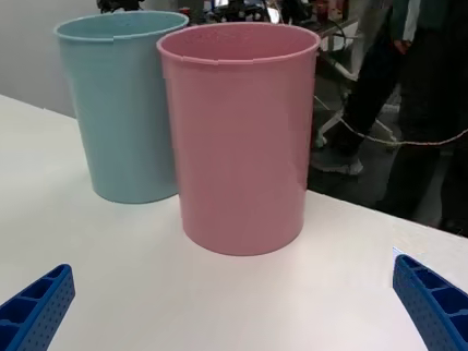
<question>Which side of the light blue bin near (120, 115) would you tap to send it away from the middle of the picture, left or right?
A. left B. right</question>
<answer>B. right</answer>
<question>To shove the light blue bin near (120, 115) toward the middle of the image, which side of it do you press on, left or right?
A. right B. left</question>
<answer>B. left</answer>
